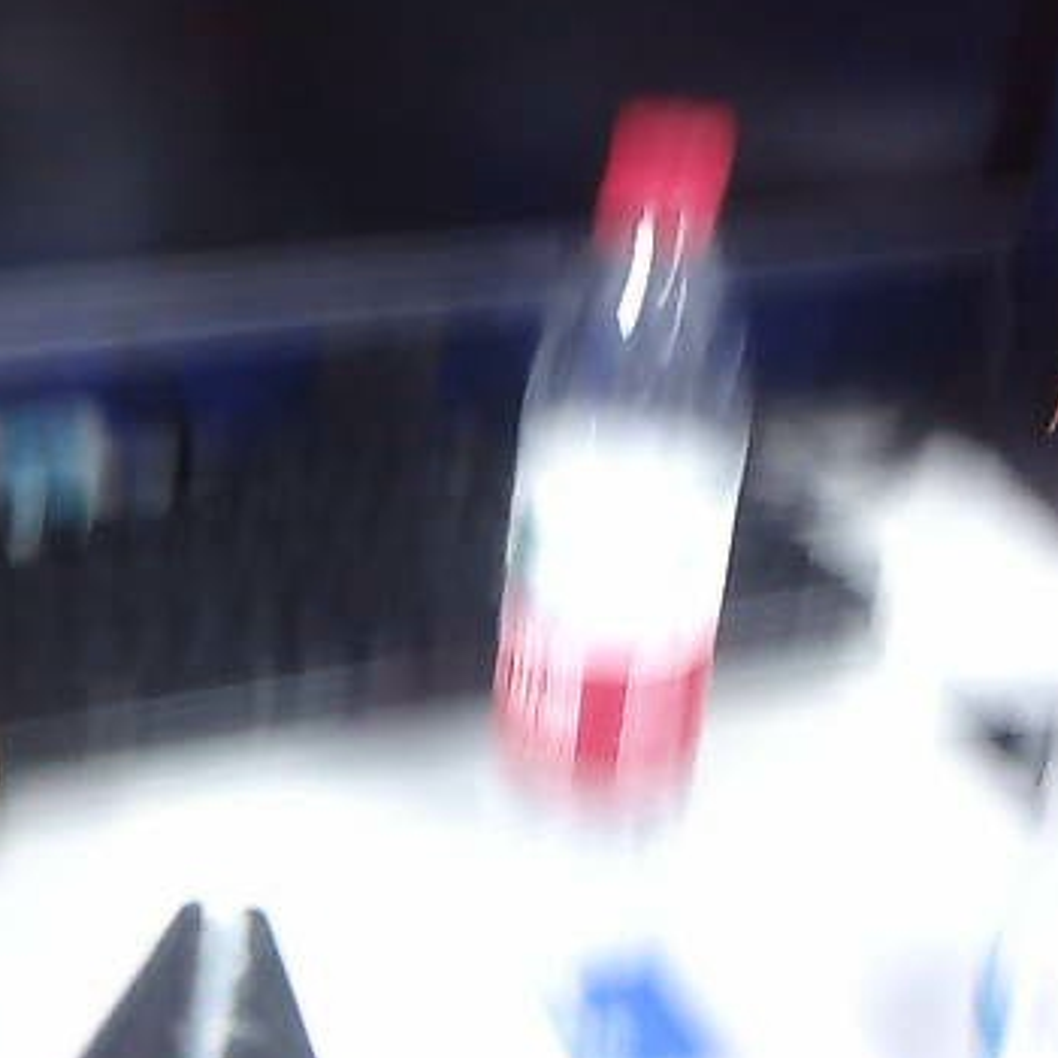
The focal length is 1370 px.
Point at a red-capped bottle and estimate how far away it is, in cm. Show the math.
Pixel: (636, 406)
Edges: (520, 437), (741, 469)
Apparent size = √((741 − 520)² + (469 − 437)²) = 223 px
Real size ≈ 6.2 cm
Depth = focal length × real size ÷ apparent size = 1370 × 6.2 ÷ 223 = 38.1 cm
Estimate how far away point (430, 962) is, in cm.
37.3
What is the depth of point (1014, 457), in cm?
70.4
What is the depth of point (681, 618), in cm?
38.6
